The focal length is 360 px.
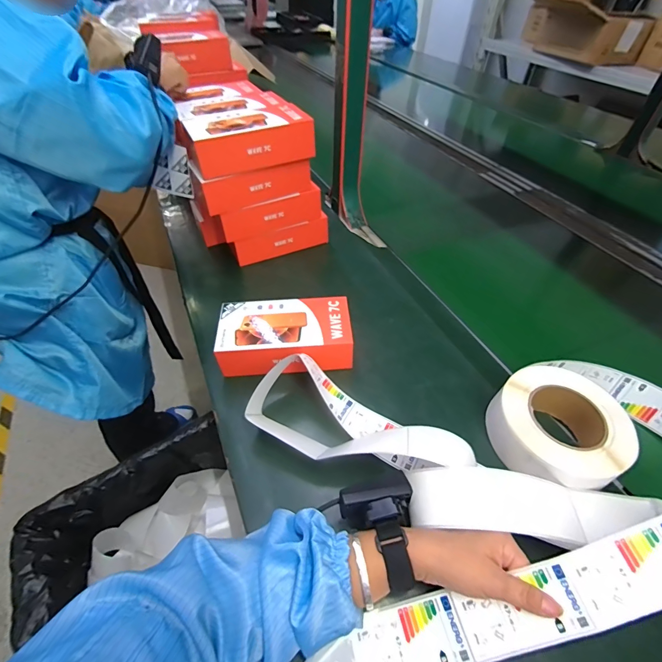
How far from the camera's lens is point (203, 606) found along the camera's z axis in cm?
26.3

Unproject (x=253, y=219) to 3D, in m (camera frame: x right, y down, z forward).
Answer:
(-0.132, -0.191, 0.622)

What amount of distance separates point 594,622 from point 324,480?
0.265 metres

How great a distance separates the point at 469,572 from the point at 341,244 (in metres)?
0.570

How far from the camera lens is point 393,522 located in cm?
33.8

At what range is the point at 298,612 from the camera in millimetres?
282

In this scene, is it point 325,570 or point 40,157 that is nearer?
point 325,570

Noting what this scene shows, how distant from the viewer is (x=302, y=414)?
0.482 metres

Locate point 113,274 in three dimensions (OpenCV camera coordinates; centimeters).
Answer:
(-37.8, -9.8, 63.2)

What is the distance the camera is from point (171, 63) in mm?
589

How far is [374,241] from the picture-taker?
730 millimetres

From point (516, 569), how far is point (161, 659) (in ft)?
0.909

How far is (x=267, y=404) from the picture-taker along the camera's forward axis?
0.481 meters

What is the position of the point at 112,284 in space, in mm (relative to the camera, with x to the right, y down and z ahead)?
(-379, -80, 631)

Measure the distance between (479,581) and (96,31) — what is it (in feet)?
6.726

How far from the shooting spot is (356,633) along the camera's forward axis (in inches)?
12.76

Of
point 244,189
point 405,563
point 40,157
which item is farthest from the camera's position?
point 244,189

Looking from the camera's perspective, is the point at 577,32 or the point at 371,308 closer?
the point at 371,308

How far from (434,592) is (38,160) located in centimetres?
63.0

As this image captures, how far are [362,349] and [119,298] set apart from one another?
17.98 inches

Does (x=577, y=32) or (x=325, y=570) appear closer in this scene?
(x=325, y=570)

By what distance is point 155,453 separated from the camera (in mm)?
583

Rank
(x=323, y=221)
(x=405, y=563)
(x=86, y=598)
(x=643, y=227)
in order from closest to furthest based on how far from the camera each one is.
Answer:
(x=86, y=598) → (x=405, y=563) → (x=323, y=221) → (x=643, y=227)
